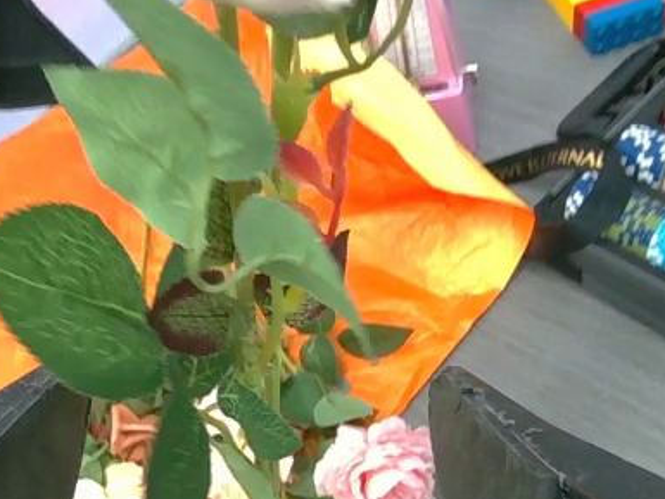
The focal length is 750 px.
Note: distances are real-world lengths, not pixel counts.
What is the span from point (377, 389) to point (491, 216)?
15.1cm

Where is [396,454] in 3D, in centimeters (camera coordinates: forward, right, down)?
(42.6, 3.6, 11.8)

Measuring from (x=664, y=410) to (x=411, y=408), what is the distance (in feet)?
0.513

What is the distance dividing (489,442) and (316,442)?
1.179 feet

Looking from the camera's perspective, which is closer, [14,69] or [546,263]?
[14,69]

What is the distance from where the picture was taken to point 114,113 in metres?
0.131

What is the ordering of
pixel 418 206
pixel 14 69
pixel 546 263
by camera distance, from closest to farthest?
pixel 14 69, pixel 546 263, pixel 418 206

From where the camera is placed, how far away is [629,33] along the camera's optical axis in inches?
26.62

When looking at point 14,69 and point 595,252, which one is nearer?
point 14,69

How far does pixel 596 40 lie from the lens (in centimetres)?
67.7

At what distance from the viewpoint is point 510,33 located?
728mm

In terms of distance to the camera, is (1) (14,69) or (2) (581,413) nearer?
(1) (14,69)

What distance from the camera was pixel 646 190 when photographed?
51.4cm

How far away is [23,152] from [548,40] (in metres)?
0.527

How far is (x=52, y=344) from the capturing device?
0.404 feet

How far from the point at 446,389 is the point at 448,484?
1.7 cm

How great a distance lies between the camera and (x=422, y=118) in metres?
0.535

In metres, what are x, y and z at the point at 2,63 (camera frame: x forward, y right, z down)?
(0.386, -0.175, -0.099)

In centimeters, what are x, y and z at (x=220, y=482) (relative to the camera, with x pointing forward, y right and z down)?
(43.0, -6.7, 13.8)

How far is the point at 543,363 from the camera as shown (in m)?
0.514

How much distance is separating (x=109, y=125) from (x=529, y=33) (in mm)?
656

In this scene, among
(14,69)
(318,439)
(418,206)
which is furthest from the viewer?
(418,206)

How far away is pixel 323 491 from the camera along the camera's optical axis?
0.428 metres
